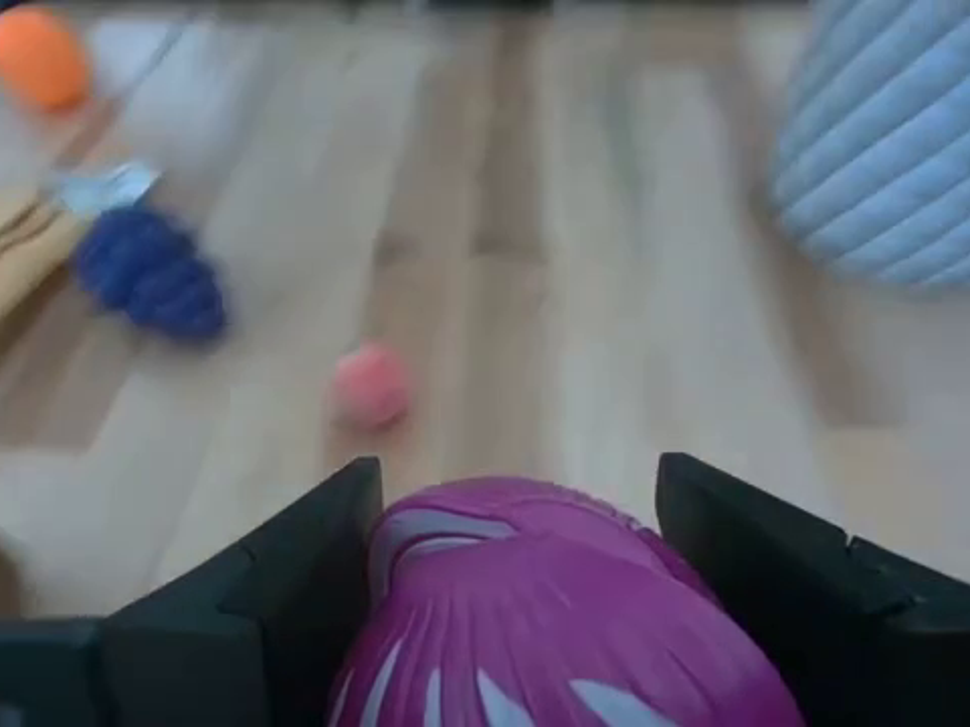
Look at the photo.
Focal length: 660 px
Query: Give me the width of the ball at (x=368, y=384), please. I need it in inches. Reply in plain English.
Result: A gripper closing on the ball at (x=368, y=384) needs an opening of about 1 in.
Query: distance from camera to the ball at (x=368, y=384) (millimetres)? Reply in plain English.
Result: In this image, the depth of the ball at (x=368, y=384) is roughly 230 mm.
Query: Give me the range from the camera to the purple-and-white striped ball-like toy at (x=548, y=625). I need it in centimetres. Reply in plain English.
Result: The purple-and-white striped ball-like toy at (x=548, y=625) appears at a camera distance of 6 cm.
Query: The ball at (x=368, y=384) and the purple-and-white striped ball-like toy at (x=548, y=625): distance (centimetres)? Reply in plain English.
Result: A string stretched from the ball at (x=368, y=384) to the purple-and-white striped ball-like toy at (x=548, y=625) would measure 17 cm.
